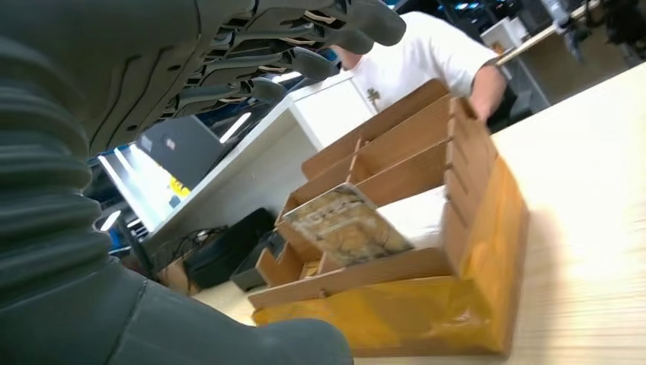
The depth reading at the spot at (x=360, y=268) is 19.1 cm.
